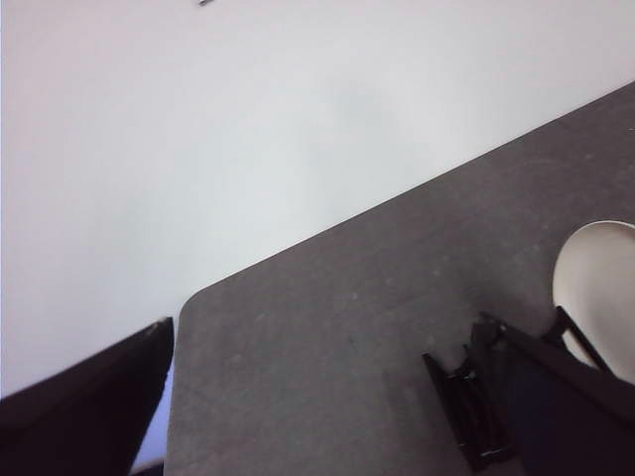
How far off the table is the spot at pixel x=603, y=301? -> 7.3 cm
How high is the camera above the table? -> 58.6 cm
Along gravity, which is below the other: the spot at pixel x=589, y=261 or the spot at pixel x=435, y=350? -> the spot at pixel x=435, y=350
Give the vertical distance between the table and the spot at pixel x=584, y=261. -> 10.2 cm
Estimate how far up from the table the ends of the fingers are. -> 48.5 cm
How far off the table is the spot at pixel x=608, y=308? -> 7.0 cm
